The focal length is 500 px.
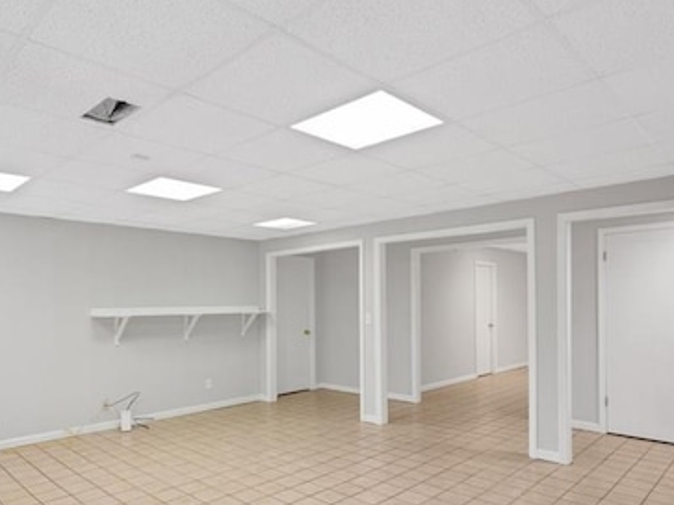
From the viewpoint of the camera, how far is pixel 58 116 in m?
2.42

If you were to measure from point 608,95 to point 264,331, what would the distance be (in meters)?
5.60

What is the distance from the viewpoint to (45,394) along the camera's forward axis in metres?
4.84

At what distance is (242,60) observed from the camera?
2011 millimetres

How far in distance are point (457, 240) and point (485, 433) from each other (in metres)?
2.69

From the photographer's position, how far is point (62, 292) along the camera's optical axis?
511 centimetres

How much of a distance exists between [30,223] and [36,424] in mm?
2141

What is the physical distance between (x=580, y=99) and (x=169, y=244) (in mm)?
4978

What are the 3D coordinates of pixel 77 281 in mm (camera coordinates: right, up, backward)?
(-2961, -325, -5249)

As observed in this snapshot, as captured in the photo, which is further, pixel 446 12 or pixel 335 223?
pixel 335 223

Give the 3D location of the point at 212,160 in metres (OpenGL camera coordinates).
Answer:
(-0.85, 0.60, -3.30)

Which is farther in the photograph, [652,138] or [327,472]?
[327,472]

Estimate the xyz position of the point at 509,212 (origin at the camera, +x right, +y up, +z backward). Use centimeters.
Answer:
(160, 35, -515)

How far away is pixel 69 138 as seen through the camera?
2.74 meters

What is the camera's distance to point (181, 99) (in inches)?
91.5

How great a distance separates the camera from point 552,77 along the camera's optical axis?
241 centimetres

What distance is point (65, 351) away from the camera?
5.07 metres

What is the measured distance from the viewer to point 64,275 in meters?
5.15

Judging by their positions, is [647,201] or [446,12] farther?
[647,201]

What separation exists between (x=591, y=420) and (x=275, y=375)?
13.2 feet

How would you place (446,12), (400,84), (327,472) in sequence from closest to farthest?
(446,12)
(400,84)
(327,472)

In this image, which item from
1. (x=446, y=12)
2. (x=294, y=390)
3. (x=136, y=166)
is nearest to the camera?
(x=446, y=12)

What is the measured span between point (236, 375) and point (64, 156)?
467cm
